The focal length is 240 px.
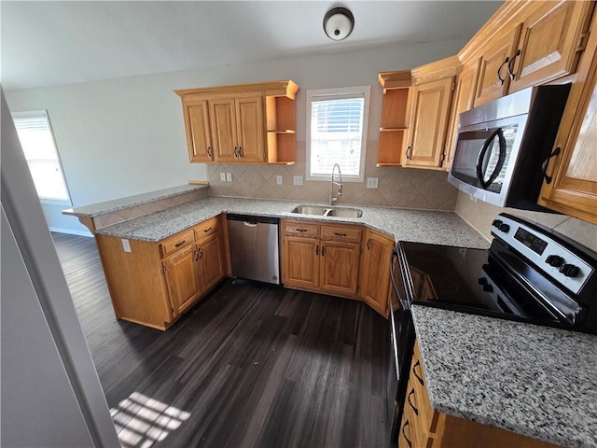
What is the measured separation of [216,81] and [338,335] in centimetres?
324

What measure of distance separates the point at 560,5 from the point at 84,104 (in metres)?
5.24

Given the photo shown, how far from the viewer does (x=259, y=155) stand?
8.93ft

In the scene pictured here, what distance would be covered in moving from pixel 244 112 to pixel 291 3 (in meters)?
1.03

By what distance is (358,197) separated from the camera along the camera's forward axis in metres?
2.89

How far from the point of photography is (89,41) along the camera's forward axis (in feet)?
9.25

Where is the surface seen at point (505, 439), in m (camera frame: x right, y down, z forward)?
(0.57, 0.59, 0.67)

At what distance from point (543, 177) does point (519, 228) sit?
1.62ft

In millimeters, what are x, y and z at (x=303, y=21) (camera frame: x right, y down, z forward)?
(47, -1862, 2230)

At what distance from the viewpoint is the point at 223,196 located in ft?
11.2

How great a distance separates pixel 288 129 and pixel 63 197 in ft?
14.9

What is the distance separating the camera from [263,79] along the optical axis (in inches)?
113

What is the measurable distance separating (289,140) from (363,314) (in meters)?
2.12

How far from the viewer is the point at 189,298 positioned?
2359 millimetres

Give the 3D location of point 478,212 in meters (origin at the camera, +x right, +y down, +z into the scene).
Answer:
(1.50, -0.10, 2.01)

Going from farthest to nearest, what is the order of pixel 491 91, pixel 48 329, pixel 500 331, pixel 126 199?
1. pixel 126 199
2. pixel 491 91
3. pixel 500 331
4. pixel 48 329

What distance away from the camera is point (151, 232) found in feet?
6.61

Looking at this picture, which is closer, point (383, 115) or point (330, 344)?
point (330, 344)

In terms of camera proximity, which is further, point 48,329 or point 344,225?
point 344,225

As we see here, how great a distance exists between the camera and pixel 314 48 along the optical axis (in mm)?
2521

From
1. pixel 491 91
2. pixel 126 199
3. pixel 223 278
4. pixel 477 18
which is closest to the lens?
pixel 491 91

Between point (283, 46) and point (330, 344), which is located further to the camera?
point (283, 46)

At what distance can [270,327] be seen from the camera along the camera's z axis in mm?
2225
